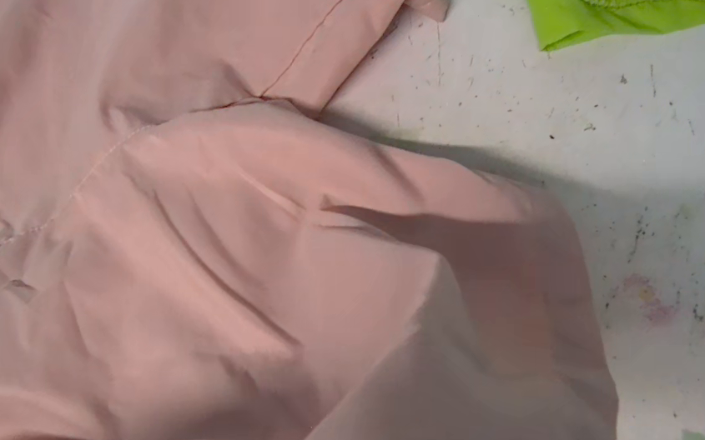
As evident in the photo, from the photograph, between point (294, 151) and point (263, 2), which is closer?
point (294, 151)

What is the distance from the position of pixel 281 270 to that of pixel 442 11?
0.18 metres

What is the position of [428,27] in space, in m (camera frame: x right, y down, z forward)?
(0.047, -0.107, 0.342)

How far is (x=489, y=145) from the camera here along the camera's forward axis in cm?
30.9

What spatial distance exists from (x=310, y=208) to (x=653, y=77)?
197mm

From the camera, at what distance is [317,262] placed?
0.25 m

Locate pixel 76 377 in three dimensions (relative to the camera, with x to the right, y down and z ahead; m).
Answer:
(-0.130, 0.071, 0.277)

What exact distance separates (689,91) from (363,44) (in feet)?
0.59

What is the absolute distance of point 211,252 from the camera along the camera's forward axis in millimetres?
274

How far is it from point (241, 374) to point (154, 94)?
6.83 inches

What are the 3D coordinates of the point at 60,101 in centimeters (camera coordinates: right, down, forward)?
(-17.5, -6.6, 36.3)

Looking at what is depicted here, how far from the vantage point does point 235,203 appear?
277 mm

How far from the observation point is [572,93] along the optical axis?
30.6cm

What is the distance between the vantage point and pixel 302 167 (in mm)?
264

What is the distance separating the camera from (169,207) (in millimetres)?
287

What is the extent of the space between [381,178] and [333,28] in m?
0.12

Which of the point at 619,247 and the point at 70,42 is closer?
the point at 619,247

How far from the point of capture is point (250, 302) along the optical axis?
0.26m

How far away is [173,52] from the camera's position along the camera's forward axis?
0.35 metres

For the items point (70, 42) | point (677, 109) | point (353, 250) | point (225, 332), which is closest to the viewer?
point (353, 250)

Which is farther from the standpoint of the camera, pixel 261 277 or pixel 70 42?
pixel 70 42

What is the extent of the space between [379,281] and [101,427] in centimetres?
14.8

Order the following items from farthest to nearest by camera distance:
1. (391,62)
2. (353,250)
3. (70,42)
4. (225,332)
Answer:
1. (70,42)
2. (391,62)
3. (225,332)
4. (353,250)
